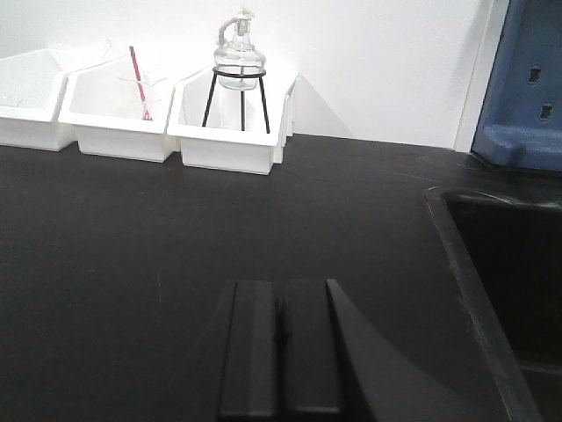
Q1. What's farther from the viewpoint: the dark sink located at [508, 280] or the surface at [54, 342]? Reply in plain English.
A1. My answer is the dark sink located at [508, 280].

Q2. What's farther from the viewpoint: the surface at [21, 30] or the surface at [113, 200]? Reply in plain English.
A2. My answer is the surface at [21, 30].

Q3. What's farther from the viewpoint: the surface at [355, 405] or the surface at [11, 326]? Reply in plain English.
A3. My answer is the surface at [11, 326].

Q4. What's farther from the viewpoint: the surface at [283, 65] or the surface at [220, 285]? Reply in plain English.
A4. My answer is the surface at [283, 65].

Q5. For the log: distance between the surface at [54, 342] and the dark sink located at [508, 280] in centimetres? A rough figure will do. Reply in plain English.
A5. My estimate is 56 centimeters.

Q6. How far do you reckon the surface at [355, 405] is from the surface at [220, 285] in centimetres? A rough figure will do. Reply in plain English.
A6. That's roughly 34 centimeters.

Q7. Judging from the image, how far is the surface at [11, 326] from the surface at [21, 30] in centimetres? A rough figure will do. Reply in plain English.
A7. ~67 centimeters

